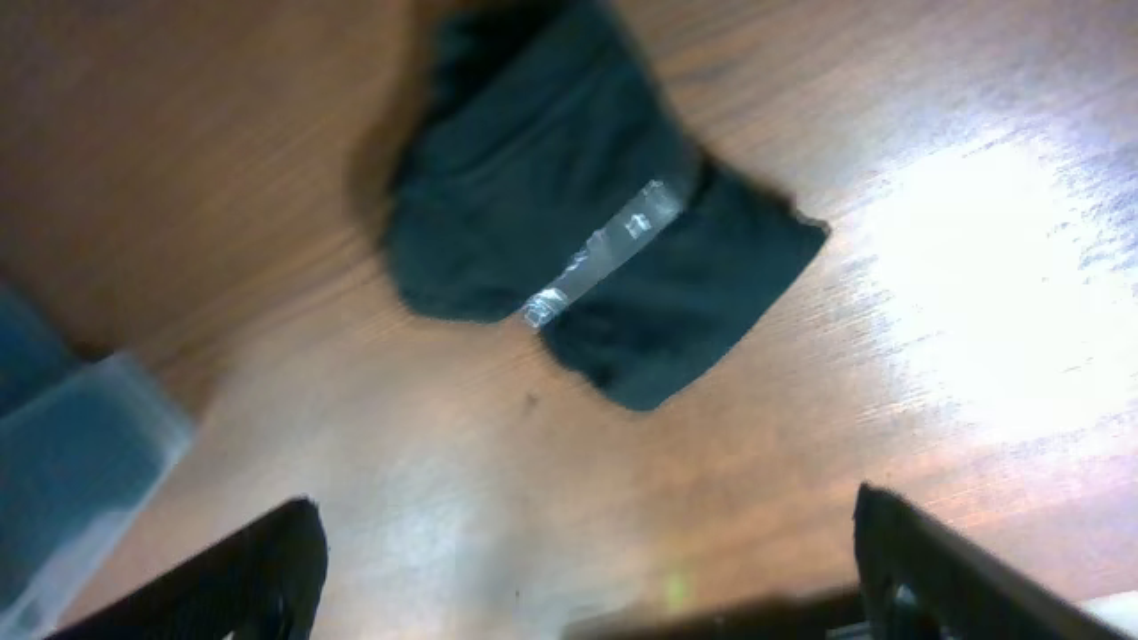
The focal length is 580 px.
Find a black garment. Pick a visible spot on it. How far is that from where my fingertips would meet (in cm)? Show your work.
Where the fingertips would meet: pixel (562, 529), depth ≈ 9.5 cm
Black garment: pixel (552, 134), depth ≈ 20.5 cm
Ahead = object depth - fingertip depth = 20.5 - 9.5 = 11.0 cm
Right of the fingertips ≈ -0.4 cm
Down from the fingertips ≈ -10.0 cm
Distance = √(ahead² + right² + down²) = √(11.0² + (-0.4)² + (-10.0)²) = 14.9 cm
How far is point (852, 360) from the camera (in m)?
0.274
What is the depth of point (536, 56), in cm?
18.9
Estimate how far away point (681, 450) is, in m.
0.313
